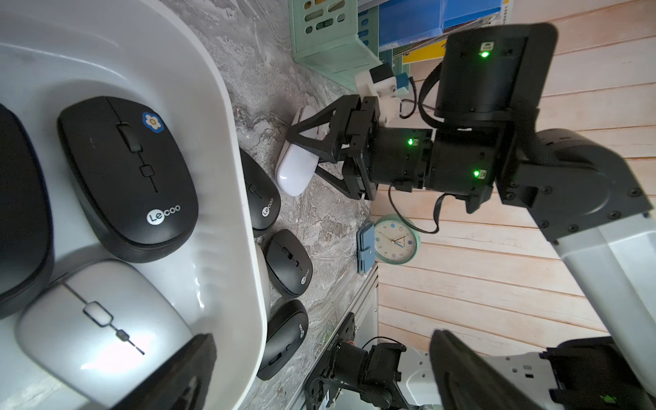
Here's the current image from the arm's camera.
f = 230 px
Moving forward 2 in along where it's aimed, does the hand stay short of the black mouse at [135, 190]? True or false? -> True.
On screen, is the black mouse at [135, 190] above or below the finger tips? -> Above.
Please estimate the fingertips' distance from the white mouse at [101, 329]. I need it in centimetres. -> Around 13.2 cm.
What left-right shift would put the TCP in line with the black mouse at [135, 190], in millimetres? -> Left 111 mm.
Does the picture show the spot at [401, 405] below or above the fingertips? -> Below.
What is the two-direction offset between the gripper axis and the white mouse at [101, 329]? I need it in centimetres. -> Left 12.6 cm, down 2.8 cm.
